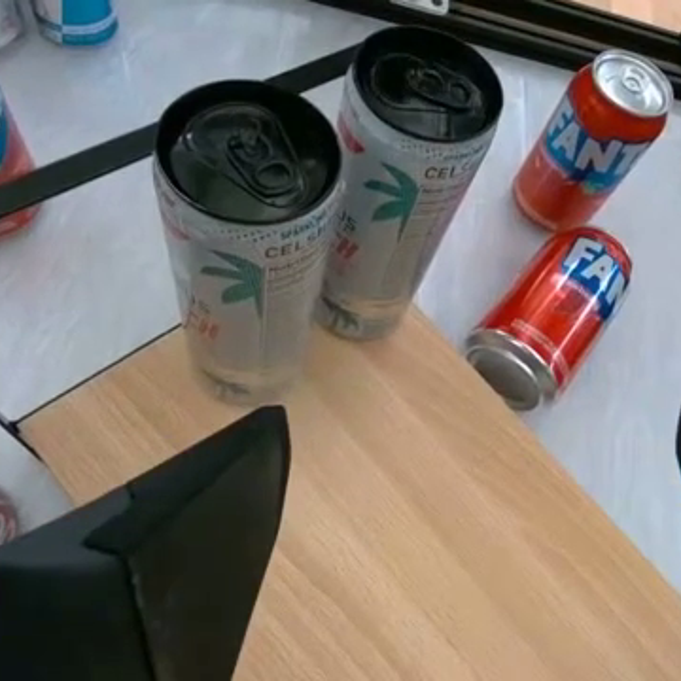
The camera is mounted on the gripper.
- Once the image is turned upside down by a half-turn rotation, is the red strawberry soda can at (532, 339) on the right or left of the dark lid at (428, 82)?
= left
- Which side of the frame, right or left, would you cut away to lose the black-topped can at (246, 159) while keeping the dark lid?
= left
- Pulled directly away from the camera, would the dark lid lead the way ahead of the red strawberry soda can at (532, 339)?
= no
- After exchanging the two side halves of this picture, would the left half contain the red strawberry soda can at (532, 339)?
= yes
